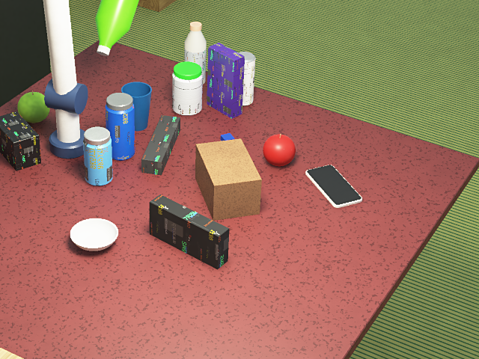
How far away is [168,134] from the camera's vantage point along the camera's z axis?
2567 millimetres

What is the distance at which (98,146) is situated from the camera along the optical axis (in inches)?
93.97

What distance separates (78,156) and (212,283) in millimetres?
543

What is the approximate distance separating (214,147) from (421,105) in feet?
6.56

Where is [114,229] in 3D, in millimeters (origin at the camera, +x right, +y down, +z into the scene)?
(-265, 106, 2290)

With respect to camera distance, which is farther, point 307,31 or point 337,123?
point 307,31

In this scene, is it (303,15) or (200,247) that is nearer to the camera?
(200,247)

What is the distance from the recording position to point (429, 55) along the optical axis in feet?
15.08

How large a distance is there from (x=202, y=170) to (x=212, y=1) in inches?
104.51

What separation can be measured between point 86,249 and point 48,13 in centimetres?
51.9

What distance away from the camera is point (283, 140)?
98.88 inches

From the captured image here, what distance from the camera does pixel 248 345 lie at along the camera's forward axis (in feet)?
6.73

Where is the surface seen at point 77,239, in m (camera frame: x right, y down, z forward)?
(-0.343, 0.127, 2.278)

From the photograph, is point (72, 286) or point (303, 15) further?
point (303, 15)

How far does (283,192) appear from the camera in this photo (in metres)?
2.46

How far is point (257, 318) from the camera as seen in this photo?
211.6 cm

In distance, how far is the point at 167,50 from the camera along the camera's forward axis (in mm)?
4540
